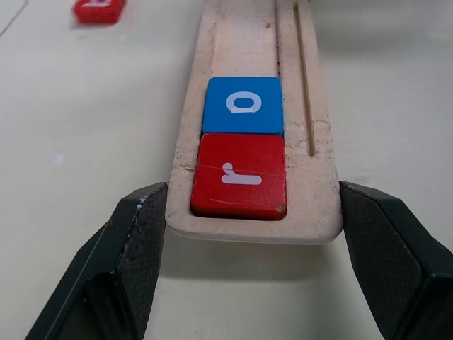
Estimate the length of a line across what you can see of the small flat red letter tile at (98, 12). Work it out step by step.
Actual span ≈ 3.2 cm
Edges: (73, 12), (122, 12)
Span in the image = 122 − 73 = 49 px
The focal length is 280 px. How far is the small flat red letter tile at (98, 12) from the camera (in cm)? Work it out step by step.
Depth = focal length × actual span ÷ span in the image = 280 × 3.2 ÷ 49 = 18.3 cm
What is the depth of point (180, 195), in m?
0.095
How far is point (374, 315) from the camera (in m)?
0.074
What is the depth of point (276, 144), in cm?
10.0
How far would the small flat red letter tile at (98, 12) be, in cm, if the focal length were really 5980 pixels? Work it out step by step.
Depth = focal length × actual span ÷ span in the image = 5980 × 3.2 ÷ 49 = 390.5 cm
